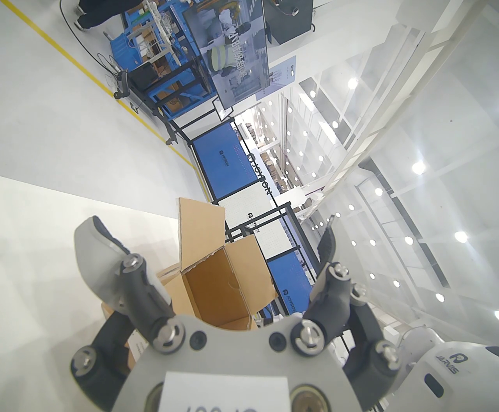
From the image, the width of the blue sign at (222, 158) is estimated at 87 centimeters.
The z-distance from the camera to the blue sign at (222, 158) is 367 centimeters.
